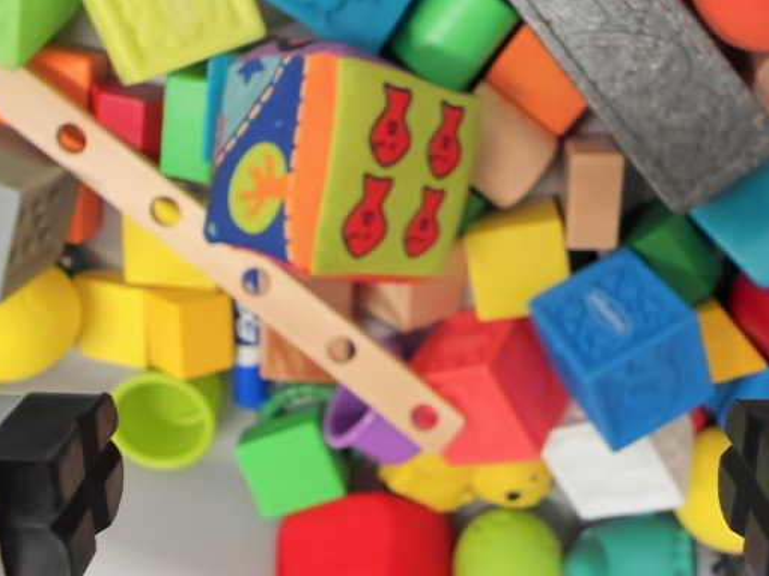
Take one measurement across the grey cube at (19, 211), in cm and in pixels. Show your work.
Real size ≈ 6.5 cm
Opposite edges: (19, 137), (19, 286)
Size in the image = 286 - 137 = 149 px
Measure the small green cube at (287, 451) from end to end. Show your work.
Real size ≈ 4.9 cm
Opposite edges: (277, 419), (306, 507)
Size in the image = sqrt((306 - 277)^2 + (507 - 419)^2) = 93 px
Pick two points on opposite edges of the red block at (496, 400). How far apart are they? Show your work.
Real size ≈ 7.6 cm
Opposite edges: (465, 313), (518, 460)
Size in the image = sqrt((518 - 465)^2 + (460 - 313)^2) = 156 px
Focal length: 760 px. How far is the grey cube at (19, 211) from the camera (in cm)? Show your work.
Distance = focal length * real size / size in the image = 760 * 6.5 / 149 = 33.2 cm
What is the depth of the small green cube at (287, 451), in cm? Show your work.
Distance = focal length * real size / size in the image = 760 * 4.9 / 93 = 40.0 cm
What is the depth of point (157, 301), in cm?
37.4
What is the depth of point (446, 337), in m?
0.382
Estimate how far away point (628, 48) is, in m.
0.302
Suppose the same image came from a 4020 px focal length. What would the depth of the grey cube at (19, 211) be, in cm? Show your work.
Distance = focal length * real size / size in the image = 4020 * 6.5 / 149 = 175.4 cm
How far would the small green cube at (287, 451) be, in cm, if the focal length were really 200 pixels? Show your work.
Distance = focal length * real size / size in the image = 200 * 4.9 / 93 = 10.5 cm
